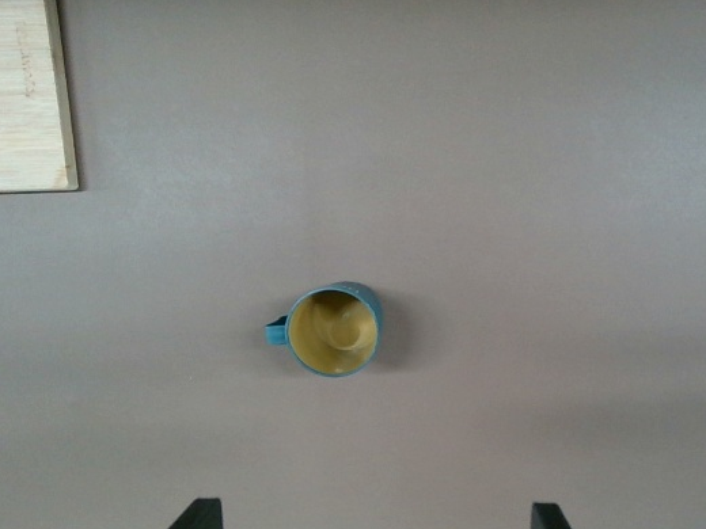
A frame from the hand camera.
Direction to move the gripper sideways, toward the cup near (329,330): left.
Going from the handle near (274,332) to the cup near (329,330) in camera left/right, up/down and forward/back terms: 39 mm to the right, 1 mm up and 72 mm forward.
